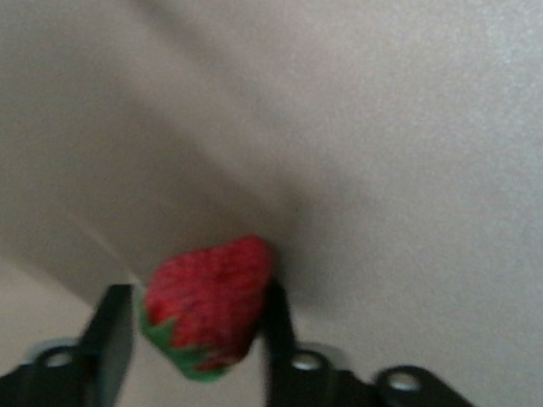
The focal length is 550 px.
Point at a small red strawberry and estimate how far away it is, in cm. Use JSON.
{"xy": [209, 296], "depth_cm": 13.2}
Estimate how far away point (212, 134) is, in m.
0.14
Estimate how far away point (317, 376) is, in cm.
11.3
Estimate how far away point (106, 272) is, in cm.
15.9
